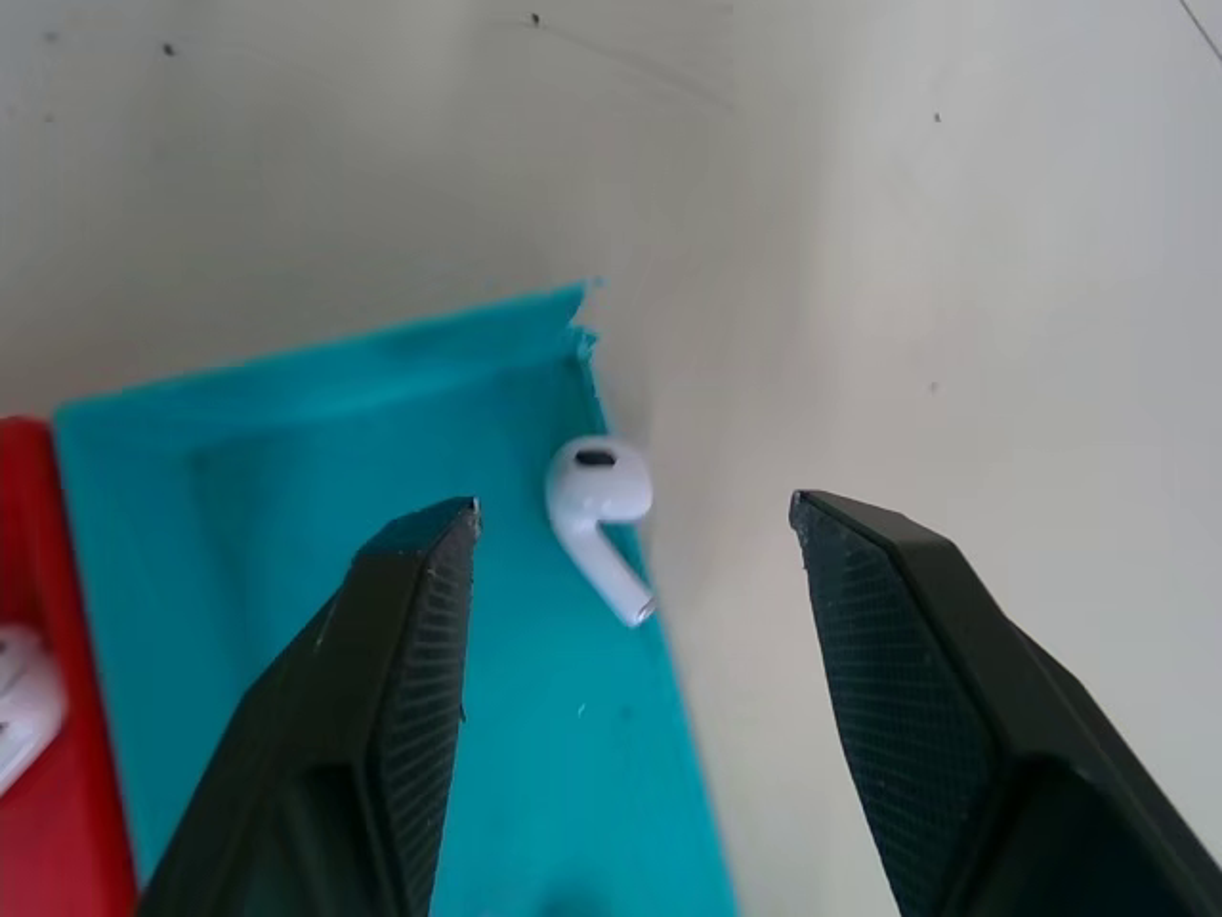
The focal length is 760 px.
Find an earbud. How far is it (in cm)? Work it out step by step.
Pixel: (598, 497)
Opposite edges: (597, 436), (600, 594)
Apparent size = √((600 − 597)² + (594 − 436)²) = 158 px
Real size ≈ 2.7 cm
Depth = focal length × real size / apparent size = 760 × 2.7 / 158 = 13.0 cm
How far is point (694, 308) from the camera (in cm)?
15.1
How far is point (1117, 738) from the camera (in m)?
0.061
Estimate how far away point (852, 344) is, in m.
0.154
